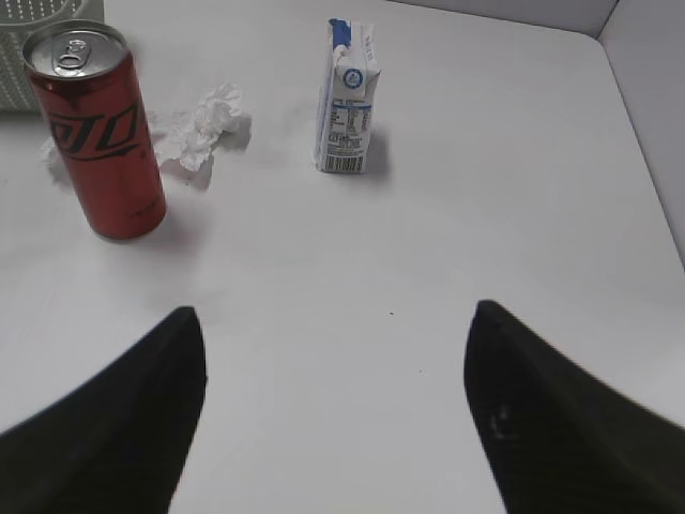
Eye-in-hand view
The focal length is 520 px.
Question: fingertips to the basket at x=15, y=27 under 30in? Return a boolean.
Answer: True

